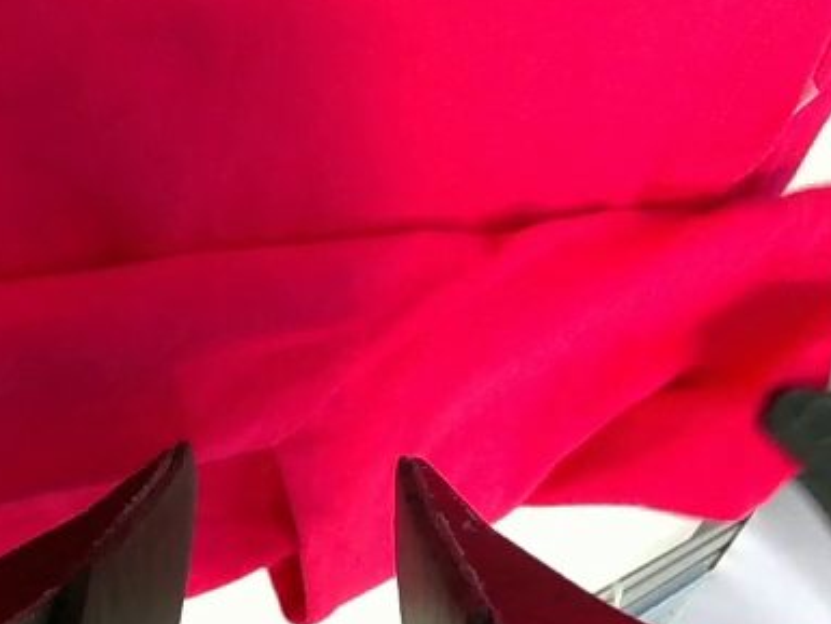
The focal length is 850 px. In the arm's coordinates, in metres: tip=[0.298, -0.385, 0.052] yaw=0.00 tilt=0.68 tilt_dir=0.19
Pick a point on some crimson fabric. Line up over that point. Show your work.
Crimson fabric: pixel (322, 165)
Where the gripper would land: (226, 401)
Offset right in the picture ≈ 0.030 m
Offset up in the picture ≈ 0.036 m
Picture right, in the arm's axes = (cos(yaw), sin(yaw)) = (cos(0.00), sin(0.00)) = (1.000, 0.000)
Picture up, in the arm's axes = (-sin(yaw), cos(yaw)) = (0.000, 1.000)
Move = offset right × picture right + offset up × picture up = 0.030 × (1.000, 0.000) + 0.036 × (0.000, 1.000) = (0.030, 0.036) m
Target = tip + move = (0.298, -0.385) + (0.030, 0.036) = (0.328, -0.349) m
Length of the move = √(0.030² + 0.036²) = 0.047 m
Lined up before the move (within 0.02 m)? 0.047 ≥ 0.02, so no
